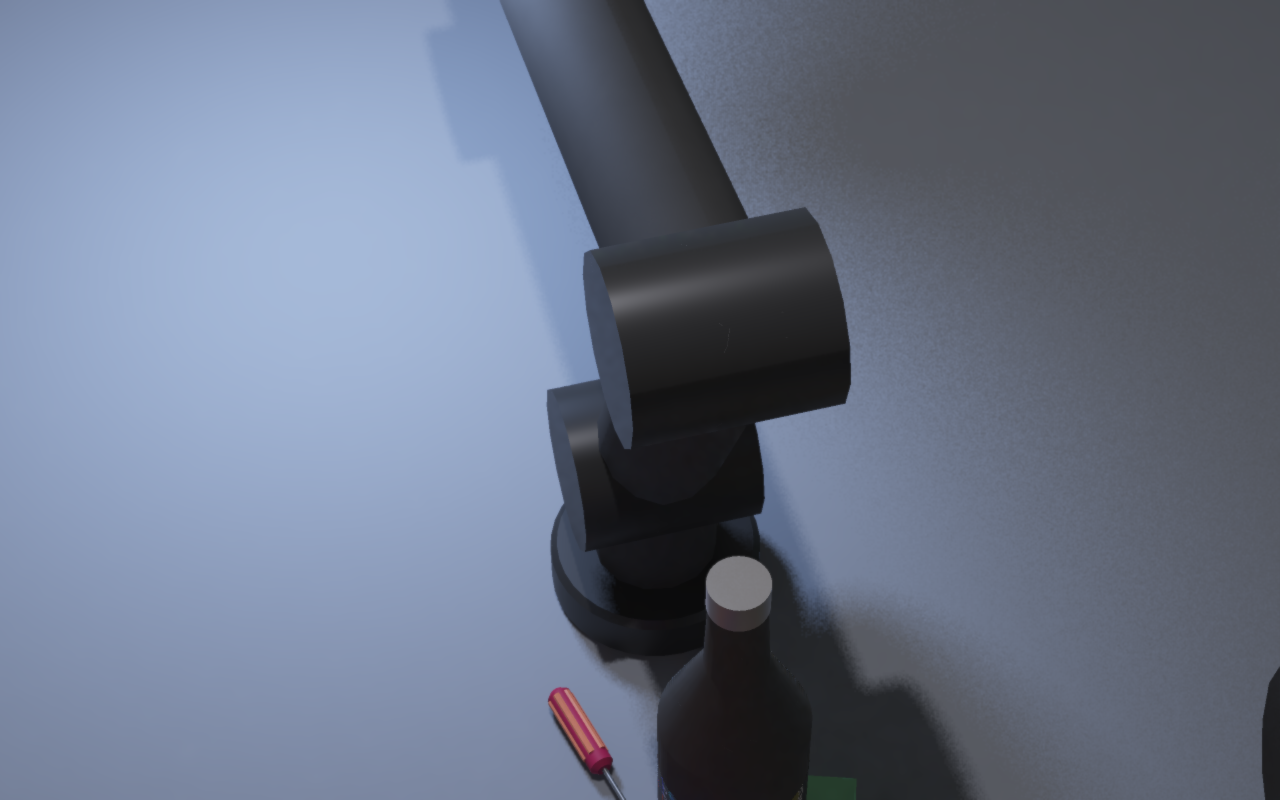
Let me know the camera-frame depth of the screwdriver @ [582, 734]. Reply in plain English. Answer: Estimated at 1.44 m.
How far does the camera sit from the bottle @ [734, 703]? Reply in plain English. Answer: Roughly 1.20 m.
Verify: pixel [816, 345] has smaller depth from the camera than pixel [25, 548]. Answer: Yep.
